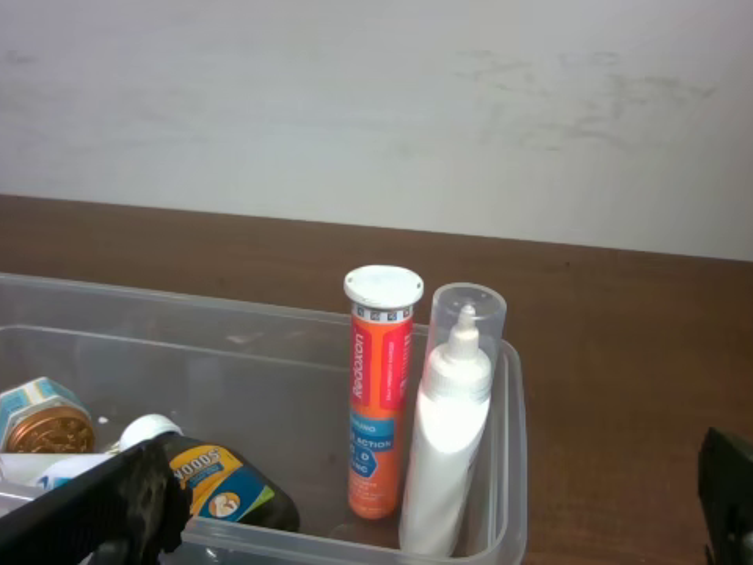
Is the white pump bottle at pixel (x=455, y=386) on the left or right of the gripper as seen in the photo? Tell me briefly. Looks like right.
Camera view: the white cap at pixel (x=152, y=424) left or right of the gripper? Tell me briefly. Left for the white cap at pixel (x=152, y=424).
Is the container at pixel (x=210, y=361) less than 54 centimetres from the gripper's fingertips? (yes/no) Yes.
